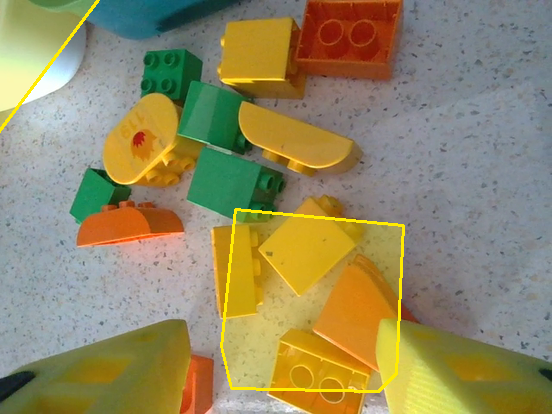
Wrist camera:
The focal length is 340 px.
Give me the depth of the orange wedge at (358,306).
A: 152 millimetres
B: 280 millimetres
A
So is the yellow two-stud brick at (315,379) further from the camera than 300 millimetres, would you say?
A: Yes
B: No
B
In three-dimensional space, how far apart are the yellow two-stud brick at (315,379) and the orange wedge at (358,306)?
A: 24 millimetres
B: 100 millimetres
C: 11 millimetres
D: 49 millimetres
D
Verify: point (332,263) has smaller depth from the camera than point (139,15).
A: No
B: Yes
B
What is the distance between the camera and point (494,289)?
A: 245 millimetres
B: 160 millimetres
B
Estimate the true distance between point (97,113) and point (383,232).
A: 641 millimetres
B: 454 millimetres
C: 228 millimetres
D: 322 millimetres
C
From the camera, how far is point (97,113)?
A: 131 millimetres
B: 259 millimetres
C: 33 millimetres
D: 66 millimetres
B
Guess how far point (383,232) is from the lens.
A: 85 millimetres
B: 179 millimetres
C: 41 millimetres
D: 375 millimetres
B
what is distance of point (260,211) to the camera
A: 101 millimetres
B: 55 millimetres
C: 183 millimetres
C
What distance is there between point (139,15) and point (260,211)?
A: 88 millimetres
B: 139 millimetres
B
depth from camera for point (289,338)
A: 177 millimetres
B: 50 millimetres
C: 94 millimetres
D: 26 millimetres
A
